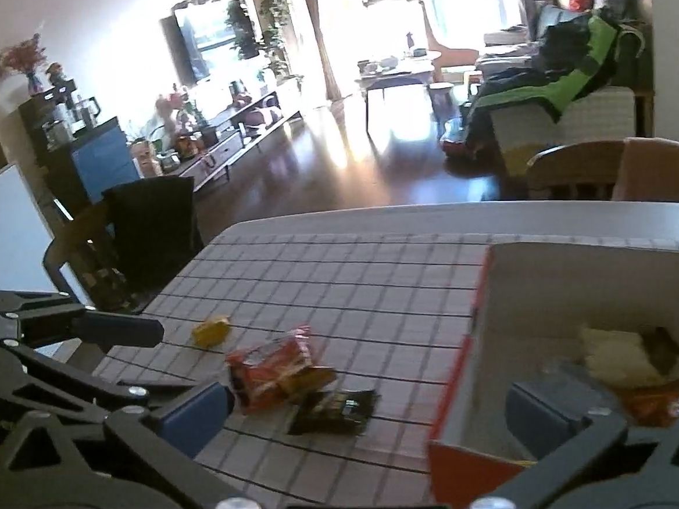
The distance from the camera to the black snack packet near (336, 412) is 13.7 inches.
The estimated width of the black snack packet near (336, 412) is 1.4 inches.
